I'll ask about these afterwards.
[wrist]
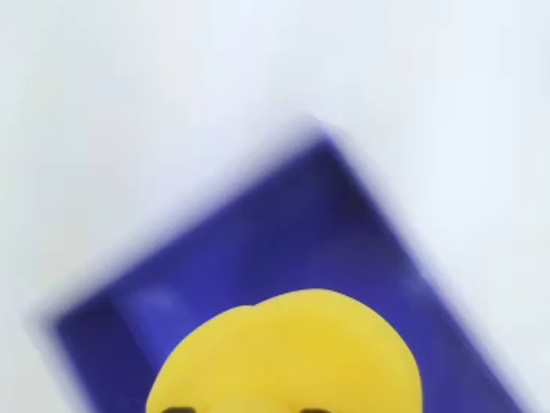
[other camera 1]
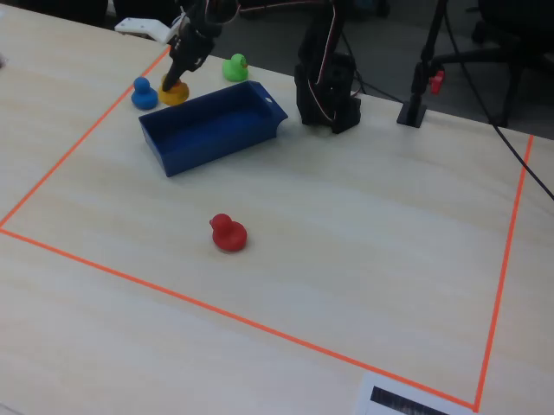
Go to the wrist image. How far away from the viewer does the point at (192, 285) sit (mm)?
Estimated at 237 mm.
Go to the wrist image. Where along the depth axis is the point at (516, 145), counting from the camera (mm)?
Roughly 236 mm.
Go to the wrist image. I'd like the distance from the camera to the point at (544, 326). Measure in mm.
Close to 212 mm.
